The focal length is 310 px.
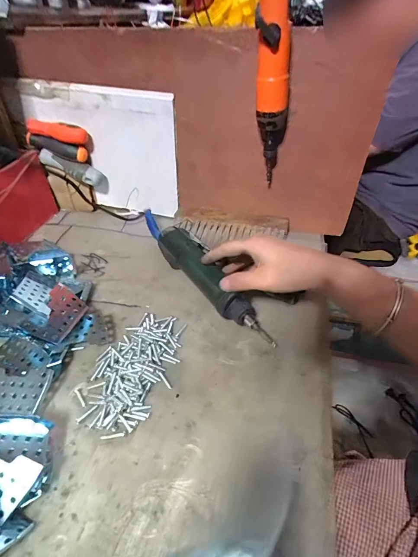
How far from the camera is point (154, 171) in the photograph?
0.55m

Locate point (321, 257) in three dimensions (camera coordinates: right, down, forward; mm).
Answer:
(118, -22, 327)

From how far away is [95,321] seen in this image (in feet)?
1.24

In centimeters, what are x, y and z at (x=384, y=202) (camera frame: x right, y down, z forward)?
(52.9, -23.1, 94.6)

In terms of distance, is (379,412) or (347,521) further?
(379,412)

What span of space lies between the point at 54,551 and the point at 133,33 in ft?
1.83

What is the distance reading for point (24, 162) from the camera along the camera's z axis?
0.53 meters

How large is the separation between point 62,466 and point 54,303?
17.7cm

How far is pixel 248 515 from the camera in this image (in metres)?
0.25

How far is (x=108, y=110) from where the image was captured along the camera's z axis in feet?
1.61

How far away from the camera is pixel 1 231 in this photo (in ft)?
1.73

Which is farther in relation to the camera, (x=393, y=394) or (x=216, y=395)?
(x=393, y=394)

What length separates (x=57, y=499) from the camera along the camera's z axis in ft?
0.84

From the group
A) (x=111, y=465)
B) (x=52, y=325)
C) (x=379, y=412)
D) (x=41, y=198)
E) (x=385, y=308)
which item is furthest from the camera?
(x=379, y=412)

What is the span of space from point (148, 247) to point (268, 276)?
9.90 inches

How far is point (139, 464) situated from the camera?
0.28 m

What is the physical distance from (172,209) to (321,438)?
44.1 centimetres

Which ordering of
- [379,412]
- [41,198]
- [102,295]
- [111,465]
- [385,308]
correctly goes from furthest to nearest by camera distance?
[379,412], [41,198], [102,295], [385,308], [111,465]

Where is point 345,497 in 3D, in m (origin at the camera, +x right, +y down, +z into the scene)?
(0.175, 0.280, 0.400)

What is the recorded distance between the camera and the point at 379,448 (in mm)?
1025

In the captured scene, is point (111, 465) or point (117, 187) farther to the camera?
point (117, 187)

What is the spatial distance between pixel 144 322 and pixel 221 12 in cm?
128.2

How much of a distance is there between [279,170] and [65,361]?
0.41 m
